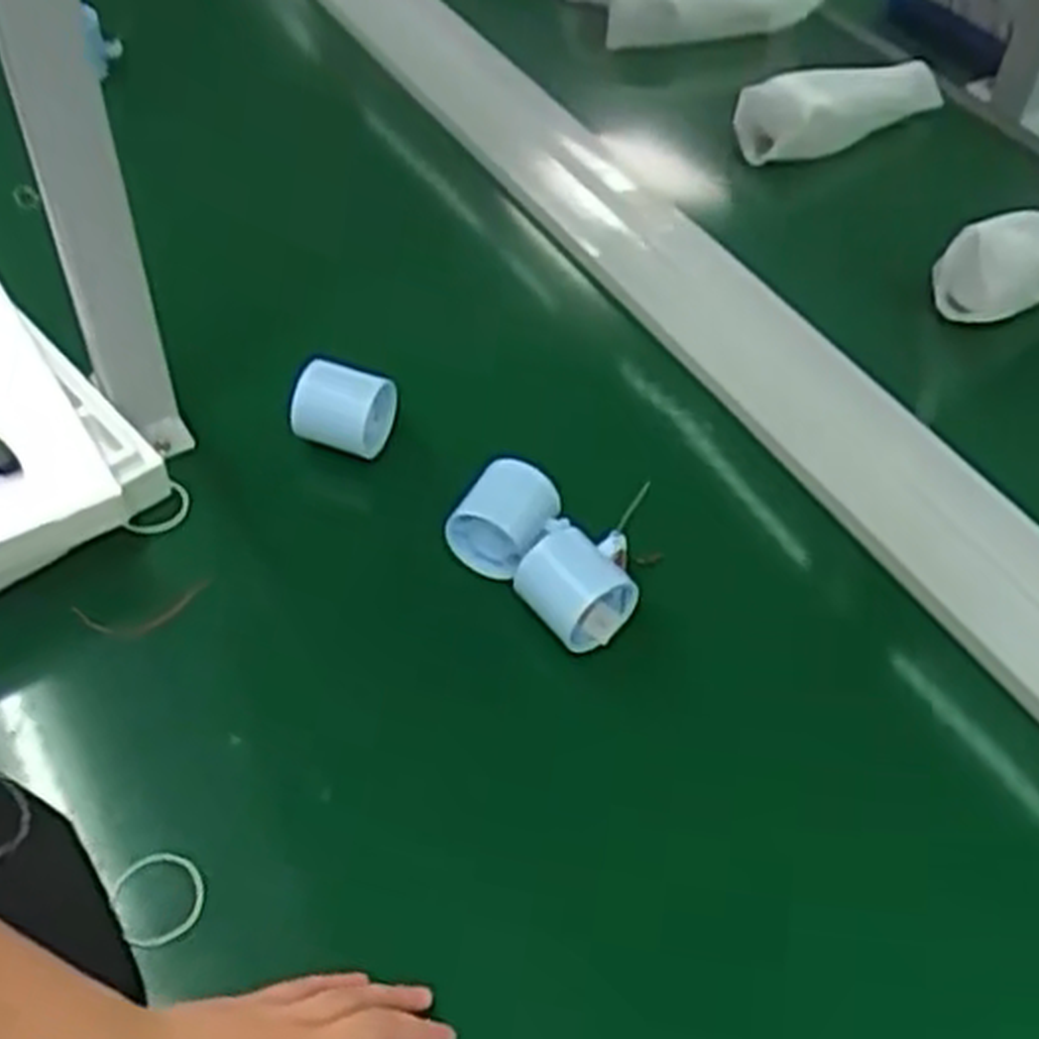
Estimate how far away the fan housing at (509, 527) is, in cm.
72.4
